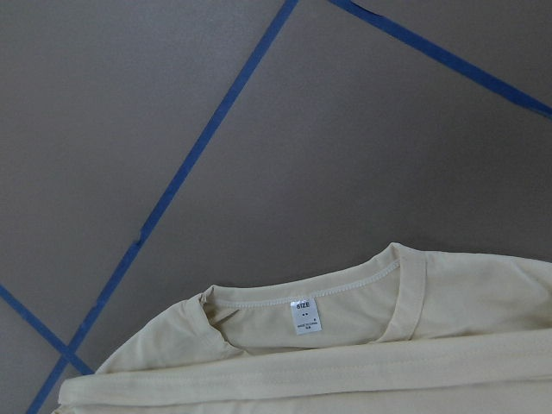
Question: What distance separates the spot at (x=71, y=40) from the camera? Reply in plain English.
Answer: Depth: 38.7 cm.

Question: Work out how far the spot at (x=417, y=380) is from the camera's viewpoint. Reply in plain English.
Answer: Estimated at 29.1 cm.

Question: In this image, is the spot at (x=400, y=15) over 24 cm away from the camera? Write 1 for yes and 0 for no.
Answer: 1

